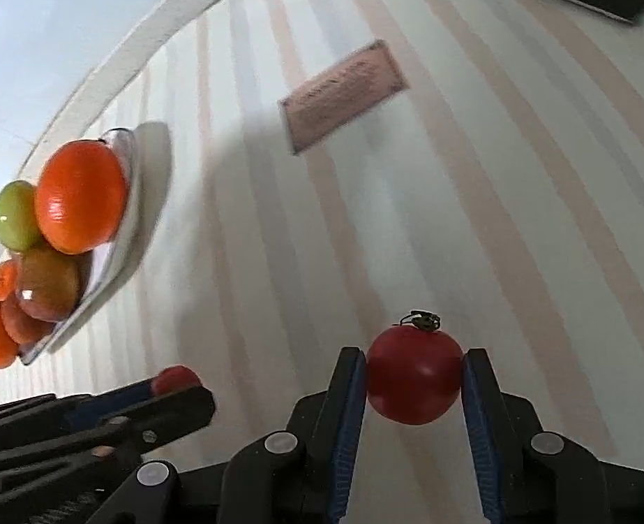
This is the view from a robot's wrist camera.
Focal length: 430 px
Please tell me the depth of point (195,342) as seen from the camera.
around 242mm
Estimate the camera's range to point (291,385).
around 198mm
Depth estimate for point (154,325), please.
around 268mm
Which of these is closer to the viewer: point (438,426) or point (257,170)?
point (438,426)
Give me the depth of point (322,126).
around 230mm
